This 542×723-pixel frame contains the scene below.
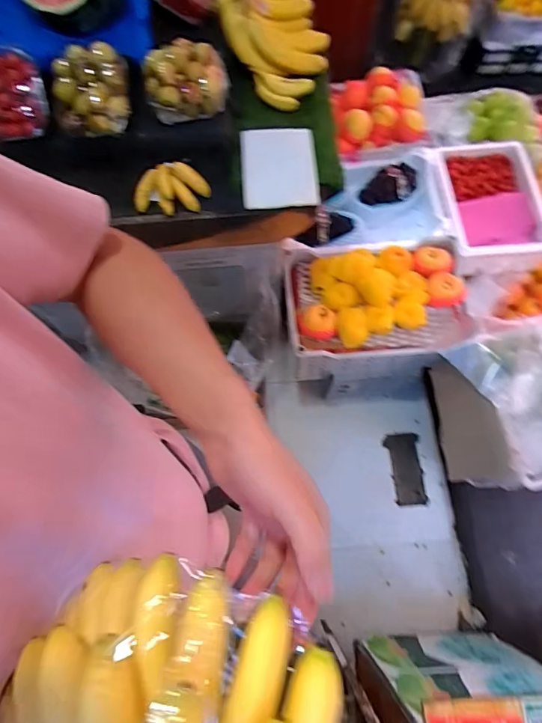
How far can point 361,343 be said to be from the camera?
1132mm

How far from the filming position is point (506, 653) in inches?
42.76

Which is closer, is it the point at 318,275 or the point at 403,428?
the point at 318,275

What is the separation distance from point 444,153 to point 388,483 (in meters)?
1.114

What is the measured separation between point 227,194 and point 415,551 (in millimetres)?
1247

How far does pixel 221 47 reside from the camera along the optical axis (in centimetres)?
88.0

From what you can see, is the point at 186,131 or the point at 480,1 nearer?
the point at 186,131

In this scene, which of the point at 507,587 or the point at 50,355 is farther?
the point at 507,587

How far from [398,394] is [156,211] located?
109.0 cm

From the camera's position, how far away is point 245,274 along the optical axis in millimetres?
1191

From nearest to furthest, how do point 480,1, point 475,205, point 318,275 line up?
point 318,275
point 475,205
point 480,1

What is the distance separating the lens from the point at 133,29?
77.0 cm

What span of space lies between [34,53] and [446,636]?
1.742 meters

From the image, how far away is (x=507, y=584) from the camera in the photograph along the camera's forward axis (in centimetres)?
130.1

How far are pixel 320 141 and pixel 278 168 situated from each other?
0.103m

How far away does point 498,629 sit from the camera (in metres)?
1.255

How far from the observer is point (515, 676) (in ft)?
3.091

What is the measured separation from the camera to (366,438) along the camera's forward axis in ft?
4.986

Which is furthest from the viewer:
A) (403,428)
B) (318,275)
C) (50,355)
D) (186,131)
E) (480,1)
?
(480,1)

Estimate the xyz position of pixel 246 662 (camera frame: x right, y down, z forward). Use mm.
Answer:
(-13, 160, 220)

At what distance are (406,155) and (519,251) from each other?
1.536 ft

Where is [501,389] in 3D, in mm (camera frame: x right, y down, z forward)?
(554, 67, 995)

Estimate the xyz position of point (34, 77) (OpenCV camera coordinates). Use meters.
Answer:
(-0.430, -0.516, 0.752)
